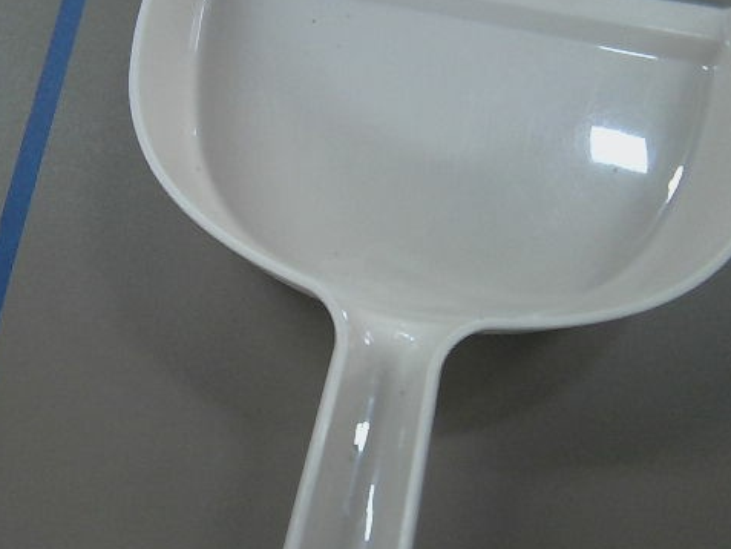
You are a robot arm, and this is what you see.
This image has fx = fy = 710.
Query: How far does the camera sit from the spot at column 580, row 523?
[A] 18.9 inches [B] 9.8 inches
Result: [B] 9.8 inches
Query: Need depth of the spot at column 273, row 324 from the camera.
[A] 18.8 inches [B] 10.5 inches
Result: [B] 10.5 inches
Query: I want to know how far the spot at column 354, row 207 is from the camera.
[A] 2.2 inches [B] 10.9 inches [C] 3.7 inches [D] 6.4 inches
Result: [B] 10.9 inches
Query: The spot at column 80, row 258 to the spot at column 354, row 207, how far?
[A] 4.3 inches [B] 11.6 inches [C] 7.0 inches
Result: [A] 4.3 inches
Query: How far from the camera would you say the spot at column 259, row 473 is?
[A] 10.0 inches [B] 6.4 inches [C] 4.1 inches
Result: [A] 10.0 inches
